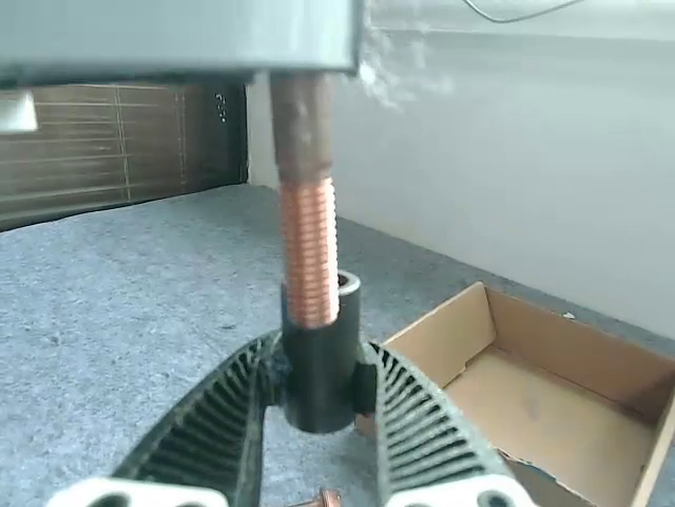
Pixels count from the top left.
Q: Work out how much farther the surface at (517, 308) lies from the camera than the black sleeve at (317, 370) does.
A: 260 mm
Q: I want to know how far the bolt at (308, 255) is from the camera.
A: 97 mm
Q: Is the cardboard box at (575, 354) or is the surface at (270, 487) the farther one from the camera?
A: The cardboard box at (575, 354)
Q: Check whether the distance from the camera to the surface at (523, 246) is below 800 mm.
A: Yep
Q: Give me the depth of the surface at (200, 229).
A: 603 mm
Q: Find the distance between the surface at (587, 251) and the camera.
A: 452 mm
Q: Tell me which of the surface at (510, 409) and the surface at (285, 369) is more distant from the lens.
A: The surface at (510, 409)
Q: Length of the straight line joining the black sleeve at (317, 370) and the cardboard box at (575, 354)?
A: 297 mm
